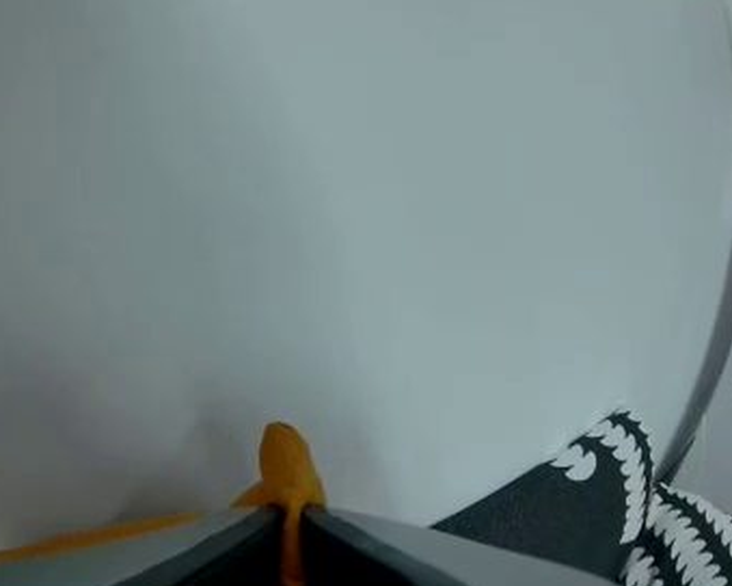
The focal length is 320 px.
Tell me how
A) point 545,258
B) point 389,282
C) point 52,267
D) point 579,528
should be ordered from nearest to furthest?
point 52,267 → point 389,282 → point 545,258 → point 579,528

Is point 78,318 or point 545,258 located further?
point 545,258

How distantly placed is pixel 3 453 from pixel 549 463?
424 mm

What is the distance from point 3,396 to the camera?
8.8cm

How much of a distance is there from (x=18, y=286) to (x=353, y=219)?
5.87 inches

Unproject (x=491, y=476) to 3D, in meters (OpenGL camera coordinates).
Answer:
(0.112, -0.150, -0.247)

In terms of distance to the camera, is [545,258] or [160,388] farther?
[545,258]

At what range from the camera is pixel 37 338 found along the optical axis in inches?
3.73

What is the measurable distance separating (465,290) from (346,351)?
74 mm

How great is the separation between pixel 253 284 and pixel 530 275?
6.47 inches

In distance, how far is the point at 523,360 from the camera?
218mm

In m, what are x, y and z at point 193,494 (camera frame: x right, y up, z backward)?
(-0.092, -0.110, -0.140)

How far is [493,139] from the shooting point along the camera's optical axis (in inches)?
6.65

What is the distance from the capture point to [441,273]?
172mm

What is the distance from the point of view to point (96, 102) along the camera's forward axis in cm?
9.2

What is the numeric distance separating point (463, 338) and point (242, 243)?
0.132 metres

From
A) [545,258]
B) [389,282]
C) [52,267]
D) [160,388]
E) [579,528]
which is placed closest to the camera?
[52,267]

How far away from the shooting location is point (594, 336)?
255 millimetres

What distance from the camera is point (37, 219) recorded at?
0.293ft

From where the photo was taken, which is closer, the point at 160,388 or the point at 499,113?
the point at 160,388

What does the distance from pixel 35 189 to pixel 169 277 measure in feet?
0.221

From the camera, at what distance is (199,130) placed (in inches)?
4.42

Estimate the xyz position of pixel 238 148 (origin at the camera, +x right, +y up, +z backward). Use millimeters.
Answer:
(-48, 59, -120)
